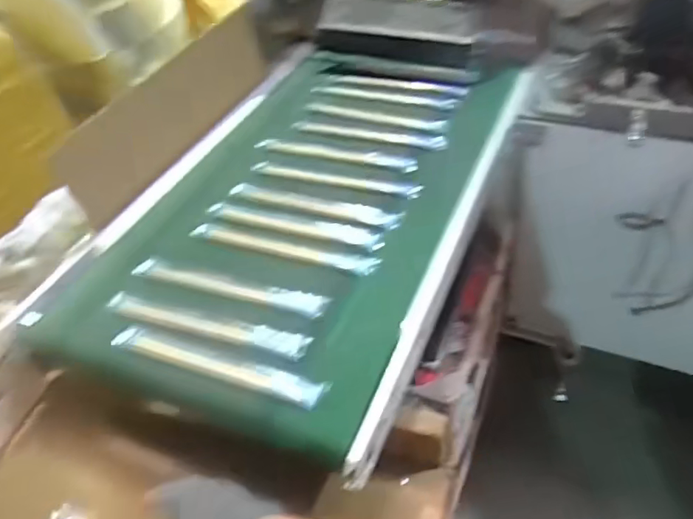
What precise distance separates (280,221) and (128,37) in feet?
3.299

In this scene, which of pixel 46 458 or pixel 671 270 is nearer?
pixel 46 458

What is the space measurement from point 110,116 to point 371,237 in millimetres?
426

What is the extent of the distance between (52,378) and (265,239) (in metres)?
0.329

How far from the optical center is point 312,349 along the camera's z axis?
512mm

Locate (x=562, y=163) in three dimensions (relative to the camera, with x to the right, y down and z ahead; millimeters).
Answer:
(320, -143, 768)

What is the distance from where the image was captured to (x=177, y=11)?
1505mm

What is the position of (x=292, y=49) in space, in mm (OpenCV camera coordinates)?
(-95, -374, 959)

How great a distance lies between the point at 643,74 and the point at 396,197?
401 millimetres

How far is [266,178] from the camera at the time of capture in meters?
0.715

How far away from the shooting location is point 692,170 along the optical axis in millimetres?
657

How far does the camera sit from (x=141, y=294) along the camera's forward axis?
58.9 centimetres

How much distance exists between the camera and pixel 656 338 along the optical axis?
1.028m

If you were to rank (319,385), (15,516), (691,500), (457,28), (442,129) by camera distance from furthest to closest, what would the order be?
(691,500) → (457,28) → (442,129) → (15,516) → (319,385)

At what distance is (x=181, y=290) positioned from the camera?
593 millimetres

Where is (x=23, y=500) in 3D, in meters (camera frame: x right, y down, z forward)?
(-0.334, 0.251, 0.580)

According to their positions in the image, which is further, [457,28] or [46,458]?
[457,28]

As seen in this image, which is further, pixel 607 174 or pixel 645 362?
pixel 645 362

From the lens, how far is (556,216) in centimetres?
82.8

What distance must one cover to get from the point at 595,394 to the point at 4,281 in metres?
1.167

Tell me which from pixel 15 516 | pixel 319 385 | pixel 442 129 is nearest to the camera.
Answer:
pixel 319 385

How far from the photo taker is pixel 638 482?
3.557 feet

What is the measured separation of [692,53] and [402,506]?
0.693 metres
